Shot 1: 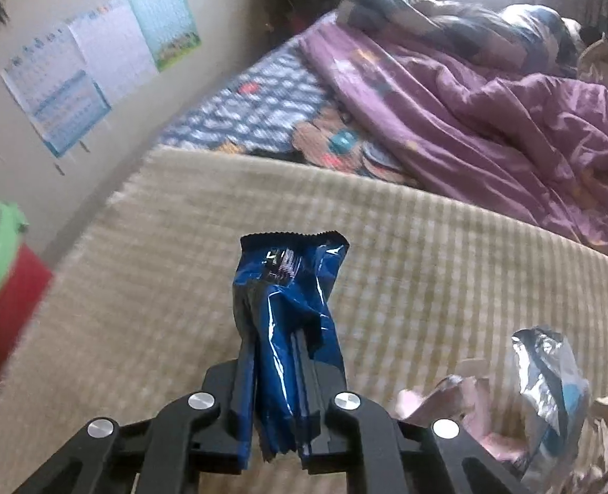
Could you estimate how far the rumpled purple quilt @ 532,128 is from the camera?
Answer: 24.4 inches
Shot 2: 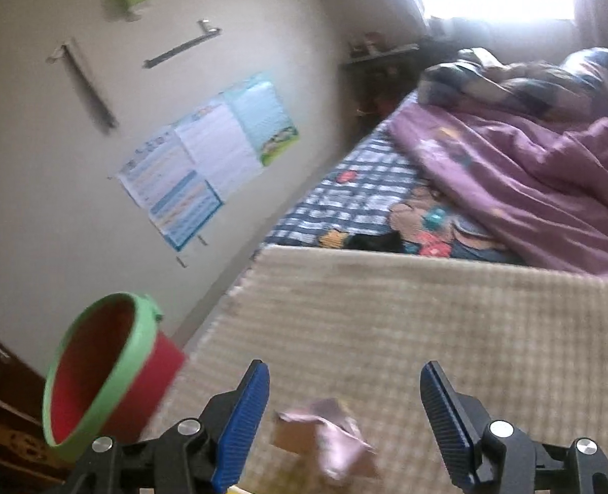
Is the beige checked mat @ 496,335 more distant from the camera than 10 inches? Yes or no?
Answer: No
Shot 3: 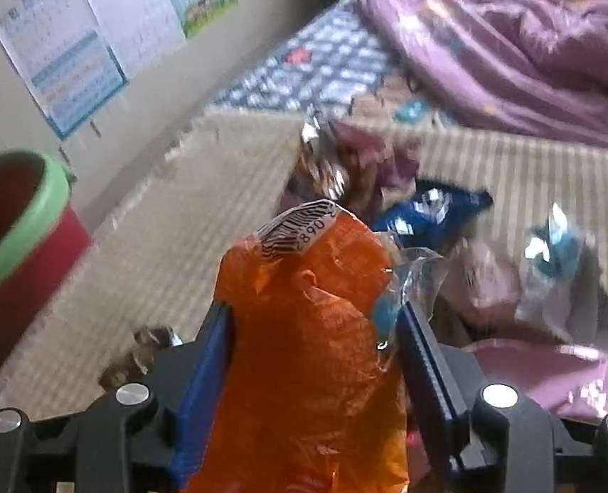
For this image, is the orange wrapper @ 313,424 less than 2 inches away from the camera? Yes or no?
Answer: No
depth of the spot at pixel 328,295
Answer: 4.3 inches
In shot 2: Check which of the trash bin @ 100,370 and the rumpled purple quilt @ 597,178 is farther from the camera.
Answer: The rumpled purple quilt
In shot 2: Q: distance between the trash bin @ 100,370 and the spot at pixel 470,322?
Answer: 20.7 inches
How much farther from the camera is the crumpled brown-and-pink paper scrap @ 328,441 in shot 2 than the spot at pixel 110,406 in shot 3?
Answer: 3.0 inches
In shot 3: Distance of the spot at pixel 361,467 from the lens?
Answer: 3.8 inches
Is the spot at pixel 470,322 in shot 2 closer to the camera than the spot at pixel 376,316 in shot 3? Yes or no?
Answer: No
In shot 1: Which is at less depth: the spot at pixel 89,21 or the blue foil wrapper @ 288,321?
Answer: The blue foil wrapper @ 288,321
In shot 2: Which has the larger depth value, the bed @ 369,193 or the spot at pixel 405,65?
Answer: The spot at pixel 405,65
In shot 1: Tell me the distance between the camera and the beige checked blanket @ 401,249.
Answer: 7.9 inches
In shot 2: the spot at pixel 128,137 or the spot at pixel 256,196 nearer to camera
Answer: The spot at pixel 128,137
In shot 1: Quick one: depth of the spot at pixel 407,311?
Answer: 6.9 inches
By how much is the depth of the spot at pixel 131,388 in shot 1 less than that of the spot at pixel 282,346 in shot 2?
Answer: 4.2 inches
